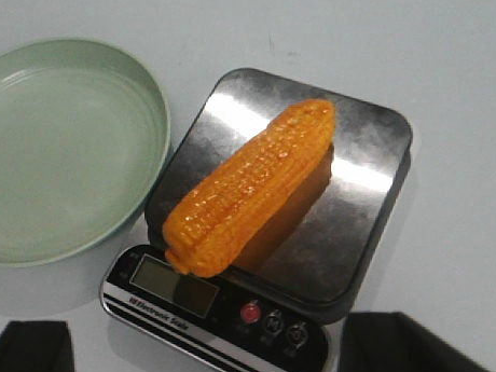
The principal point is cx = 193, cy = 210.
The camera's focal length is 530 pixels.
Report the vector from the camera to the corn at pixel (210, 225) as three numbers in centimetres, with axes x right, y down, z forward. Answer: (0.9, 0.8, 28.5)
